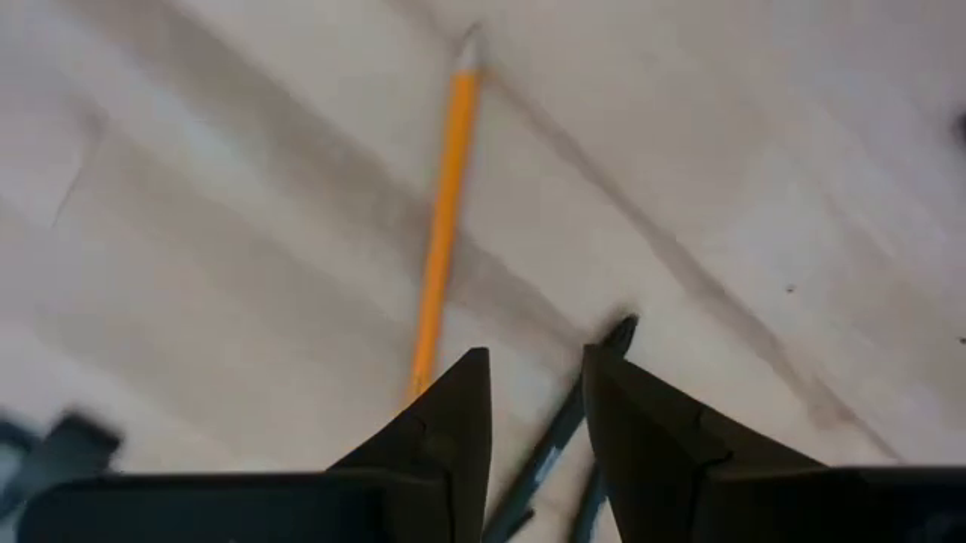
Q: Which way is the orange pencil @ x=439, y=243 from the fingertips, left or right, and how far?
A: About 2.7 centimeters to the left, I think.
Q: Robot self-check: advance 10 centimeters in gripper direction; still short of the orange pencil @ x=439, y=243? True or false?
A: false
